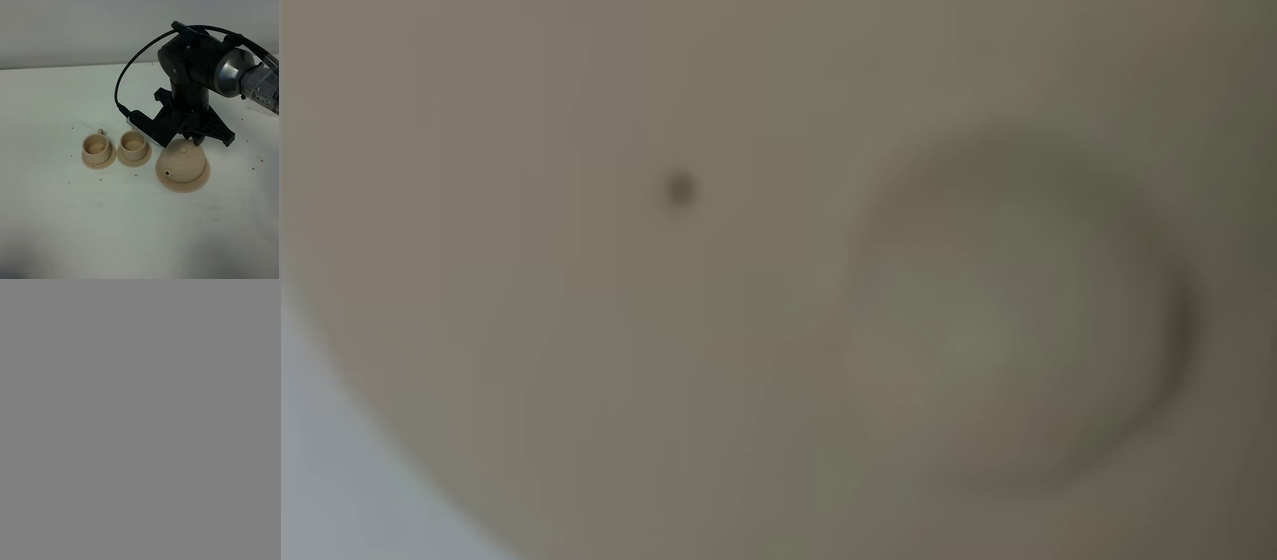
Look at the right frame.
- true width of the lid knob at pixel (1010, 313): 1.8 centimeters.
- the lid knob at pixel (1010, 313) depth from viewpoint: 9.6 centimeters.
